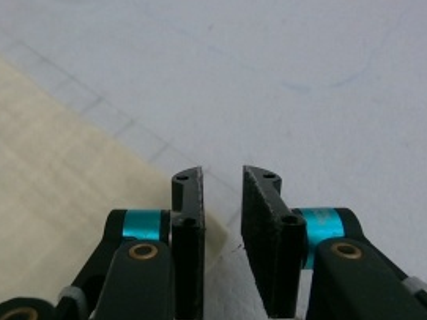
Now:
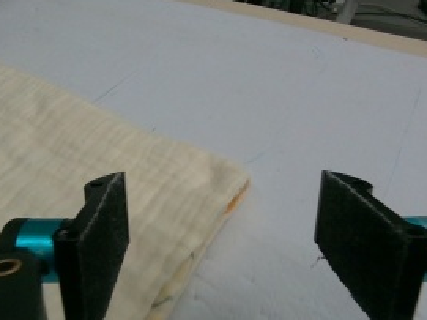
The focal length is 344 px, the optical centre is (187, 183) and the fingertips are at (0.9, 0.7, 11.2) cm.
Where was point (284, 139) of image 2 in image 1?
[380, 61]
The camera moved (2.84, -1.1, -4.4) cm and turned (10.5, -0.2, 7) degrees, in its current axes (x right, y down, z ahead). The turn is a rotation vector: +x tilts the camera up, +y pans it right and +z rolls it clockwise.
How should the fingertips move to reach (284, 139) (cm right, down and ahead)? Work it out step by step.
Same point in image 1: (380, 61)
Lens distortion: small
With the camera's turn undone = (380, 61) rotated by (-10.5, 0.2, -7) degrees = (360, 107)
Parallax in x = 360 − 284 = 76 px
Pixels from centre = 360 − 187 = 173 px
Depth = (focal length × move right − pixels from centre × move ahead) / parallax = (344 × 2.84 − 173 × (-4.4)) / 76 = (976.96 − (-761.2)) / 76 = 1738.16 / 76 = 22.9 cm
Right of the camera = (x − centre x) × depth / focal length = (284 − 187) × 22.9 / 344 = 6.5 cm
Down from the camera = (y − centre y) × depth / focal length = (139 − 183) × 22.9 / 344 = -2.9 cm
From the fingertips = (right, down, depth) − fingertips = (6.5, -2.9, 22.9) − (0.9, 0.7, 11.2) = (5.6, -3.6, 11.7) cm
Between the fingers? no
